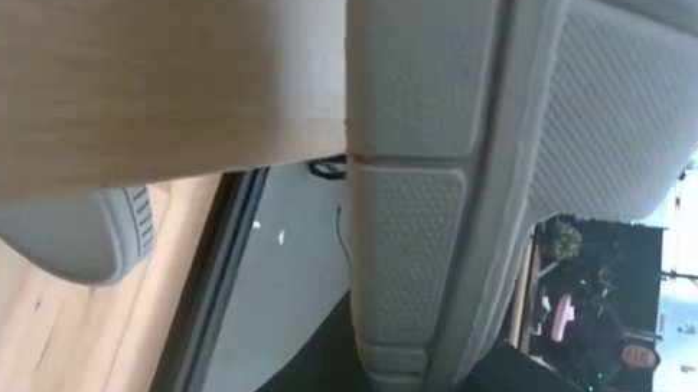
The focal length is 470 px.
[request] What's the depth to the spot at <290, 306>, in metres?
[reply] In this image, the depth of the spot at <290, 306> is roughly 1.987 metres.
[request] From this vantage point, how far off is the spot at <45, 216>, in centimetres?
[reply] The spot at <45, 216> is at a depth of 17.0 centimetres.
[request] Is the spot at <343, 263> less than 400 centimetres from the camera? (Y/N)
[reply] Y
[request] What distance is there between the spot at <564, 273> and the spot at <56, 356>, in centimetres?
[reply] The Euclidean distance from the spot at <564, 273> to the spot at <56, 356> measures 265.1 centimetres.
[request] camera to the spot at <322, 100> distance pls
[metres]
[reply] From the lens, the spot at <322, 100> is about 0.158 metres away.
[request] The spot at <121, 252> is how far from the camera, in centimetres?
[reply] From the lens, the spot at <121, 252> is about 16.8 centimetres away.
